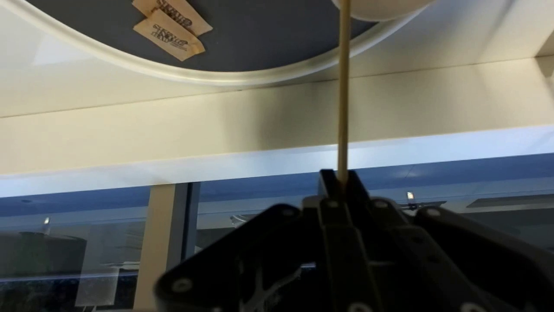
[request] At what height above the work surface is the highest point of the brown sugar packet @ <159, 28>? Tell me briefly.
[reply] The top of the brown sugar packet @ <159, 28> is 1.1 inches above the work surface.
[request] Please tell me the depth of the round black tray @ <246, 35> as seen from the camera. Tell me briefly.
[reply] The round black tray @ <246, 35> lies at roughly 13.6 inches from the camera.
